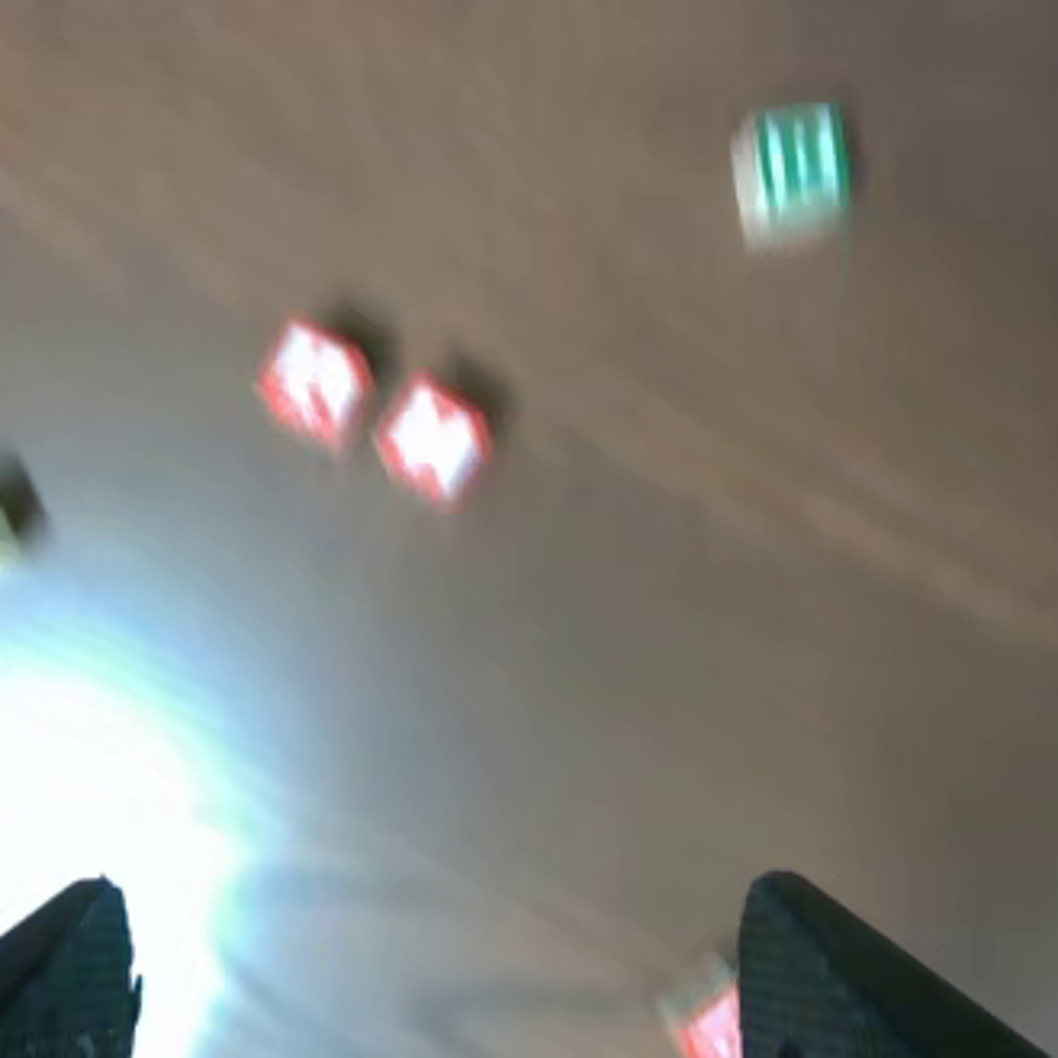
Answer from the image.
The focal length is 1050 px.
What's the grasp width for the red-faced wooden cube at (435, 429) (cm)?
Around 3.7 centimetres across.
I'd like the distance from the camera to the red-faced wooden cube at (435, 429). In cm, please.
37.4 centimetres from the camera.
